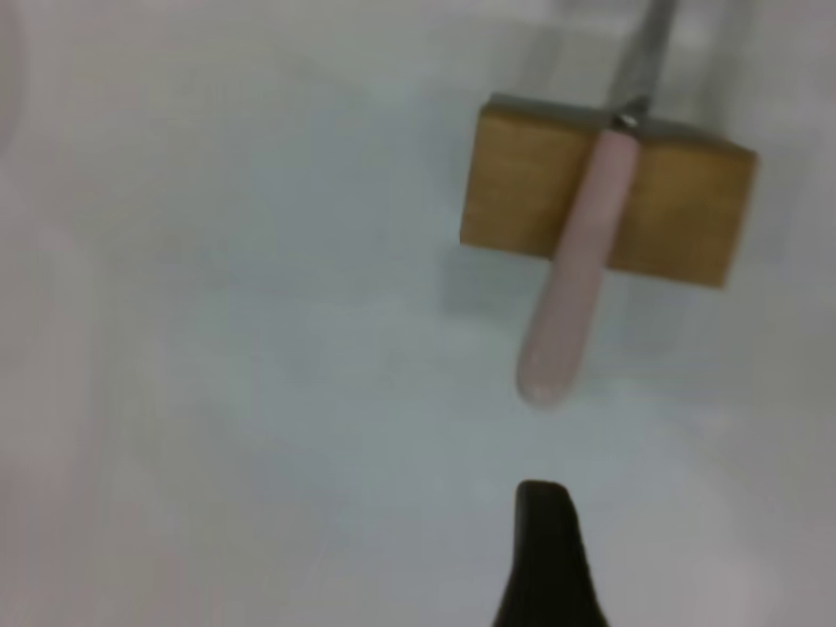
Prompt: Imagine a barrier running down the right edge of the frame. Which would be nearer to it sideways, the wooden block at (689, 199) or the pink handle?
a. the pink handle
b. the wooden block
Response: b

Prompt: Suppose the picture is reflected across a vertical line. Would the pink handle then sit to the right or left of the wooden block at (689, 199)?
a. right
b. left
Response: a

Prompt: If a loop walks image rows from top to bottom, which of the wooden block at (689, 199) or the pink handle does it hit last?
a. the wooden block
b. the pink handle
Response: b

